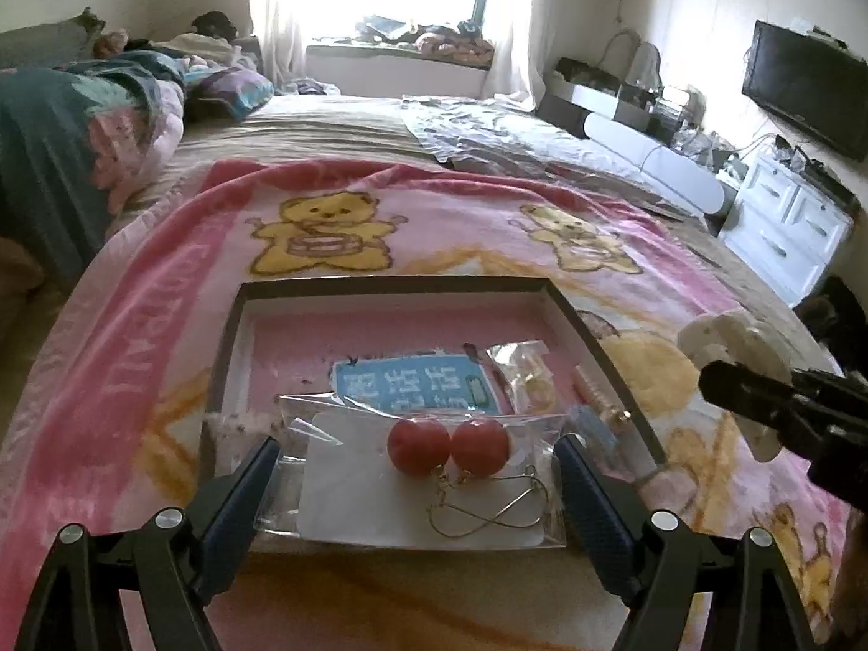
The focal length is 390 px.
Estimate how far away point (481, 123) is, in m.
1.159
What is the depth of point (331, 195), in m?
0.530
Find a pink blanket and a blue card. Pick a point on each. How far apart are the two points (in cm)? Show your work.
Pink blanket: at (354, 631), depth ≈ 16.2 cm
Blue card: at (416, 385), depth ≈ 29.4 cm
Difference in the image plane ≈ 12.7 cm
Depth difference = 29.4 - 16.2 = 13.2 cm
Straight-line distance = √(difference in the image plane² + depth difference²) = √(12.7² + 13.2²) = 18.3 cm
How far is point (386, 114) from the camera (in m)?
1.093
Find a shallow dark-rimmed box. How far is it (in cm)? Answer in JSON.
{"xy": [578, 326], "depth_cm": 33.5}
